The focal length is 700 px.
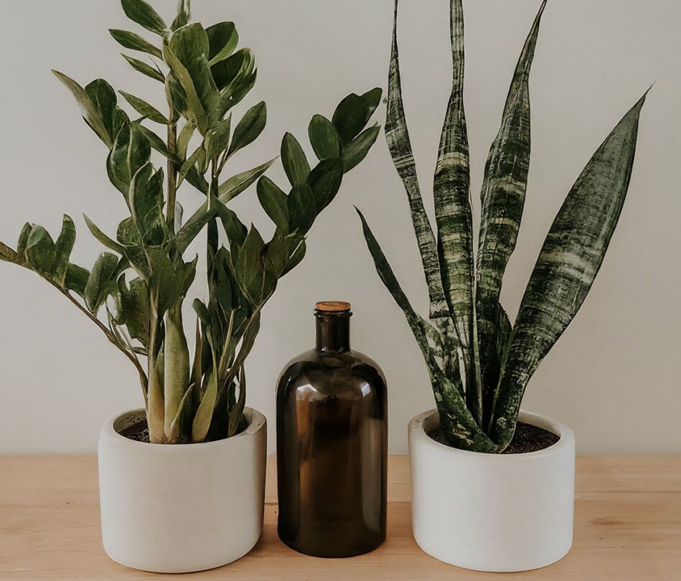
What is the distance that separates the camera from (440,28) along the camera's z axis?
83 centimetres

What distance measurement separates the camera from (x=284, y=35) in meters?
0.83

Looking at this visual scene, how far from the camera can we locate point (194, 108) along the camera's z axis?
0.54 metres

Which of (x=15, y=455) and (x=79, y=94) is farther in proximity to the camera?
(x=15, y=455)

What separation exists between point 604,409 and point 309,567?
461mm

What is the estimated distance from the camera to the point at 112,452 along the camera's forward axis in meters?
0.60

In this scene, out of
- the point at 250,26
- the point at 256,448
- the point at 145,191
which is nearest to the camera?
the point at 145,191

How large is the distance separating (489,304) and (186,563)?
35 centimetres

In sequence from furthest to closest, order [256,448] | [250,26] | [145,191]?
[250,26], [256,448], [145,191]

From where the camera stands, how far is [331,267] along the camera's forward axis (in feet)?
2.80

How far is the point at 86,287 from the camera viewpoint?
606 millimetres

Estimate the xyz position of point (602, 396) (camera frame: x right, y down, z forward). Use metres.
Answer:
(0.33, 0.13, 0.88)

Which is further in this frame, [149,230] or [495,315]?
[495,315]

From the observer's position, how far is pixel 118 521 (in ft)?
1.97

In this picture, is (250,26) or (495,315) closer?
(495,315)

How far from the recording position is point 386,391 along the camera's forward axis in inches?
25.6

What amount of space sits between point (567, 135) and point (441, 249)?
0.32 meters

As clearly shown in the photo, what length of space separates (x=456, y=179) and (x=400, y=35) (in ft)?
1.01

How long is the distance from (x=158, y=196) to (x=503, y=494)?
38cm

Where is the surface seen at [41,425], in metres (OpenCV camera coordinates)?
(-0.38, 0.17, 0.89)

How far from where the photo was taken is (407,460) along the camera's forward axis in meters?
0.87

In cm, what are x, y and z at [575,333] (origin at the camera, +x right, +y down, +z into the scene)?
(29, 5, 87)

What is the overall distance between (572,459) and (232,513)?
0.99ft
